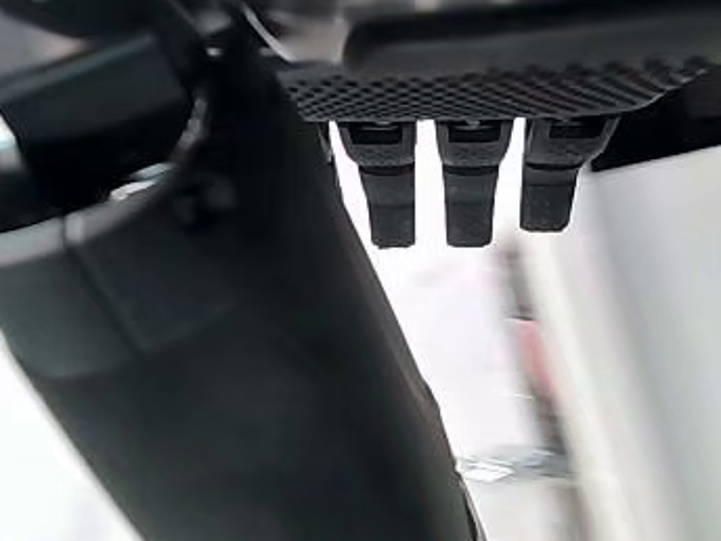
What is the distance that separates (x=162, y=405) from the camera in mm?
63

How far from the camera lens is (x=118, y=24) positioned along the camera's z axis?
0.188 feet

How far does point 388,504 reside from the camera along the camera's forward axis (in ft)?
0.237

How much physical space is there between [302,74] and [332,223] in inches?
0.99

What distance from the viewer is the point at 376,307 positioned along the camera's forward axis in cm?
7.1

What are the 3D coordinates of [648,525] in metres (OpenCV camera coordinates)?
(0.206, 0.183, 0.425)

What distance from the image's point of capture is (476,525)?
0.094 metres

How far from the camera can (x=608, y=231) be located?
0.477 m

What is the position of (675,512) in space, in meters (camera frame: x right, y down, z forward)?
(0.226, 0.174, 0.424)

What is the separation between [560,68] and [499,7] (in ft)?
0.042

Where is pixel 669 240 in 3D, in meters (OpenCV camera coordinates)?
(0.242, -0.023, 0.472)

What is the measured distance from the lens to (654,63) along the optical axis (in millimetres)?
63

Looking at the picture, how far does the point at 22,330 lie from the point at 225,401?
1.9 centimetres

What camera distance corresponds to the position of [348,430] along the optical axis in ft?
0.222

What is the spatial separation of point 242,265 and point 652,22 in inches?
1.68

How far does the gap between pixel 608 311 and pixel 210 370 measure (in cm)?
42.4

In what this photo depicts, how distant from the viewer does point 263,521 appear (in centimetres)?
7.0

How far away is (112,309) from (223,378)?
0.012 metres
